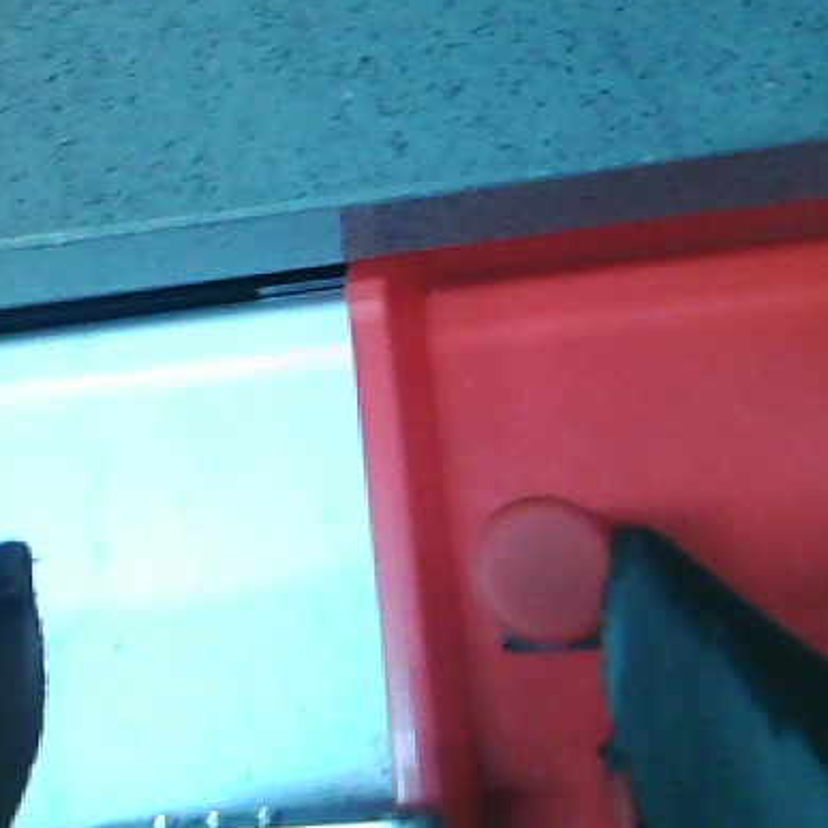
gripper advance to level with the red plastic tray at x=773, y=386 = 22 centimeters
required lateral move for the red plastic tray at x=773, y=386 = right
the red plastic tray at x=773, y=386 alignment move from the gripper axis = right by 14 centimeters, then down by 7 centimeters
